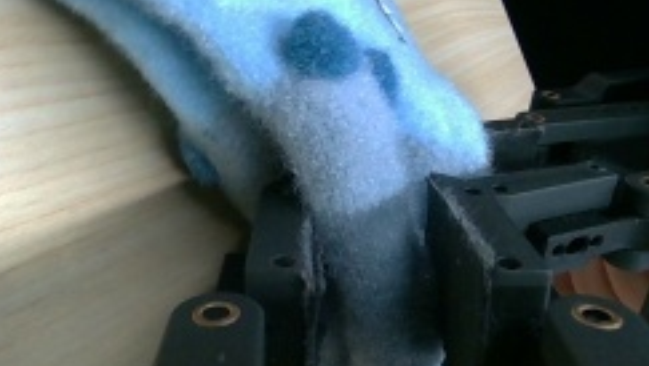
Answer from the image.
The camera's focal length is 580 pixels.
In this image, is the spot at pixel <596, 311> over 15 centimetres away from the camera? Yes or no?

No.

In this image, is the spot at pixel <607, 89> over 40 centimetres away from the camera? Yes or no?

No.

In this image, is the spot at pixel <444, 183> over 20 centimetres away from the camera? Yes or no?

No.

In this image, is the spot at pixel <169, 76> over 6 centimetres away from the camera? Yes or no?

Yes.

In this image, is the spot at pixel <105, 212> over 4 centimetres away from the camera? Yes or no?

Yes.

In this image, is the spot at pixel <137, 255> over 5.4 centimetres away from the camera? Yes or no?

Yes.

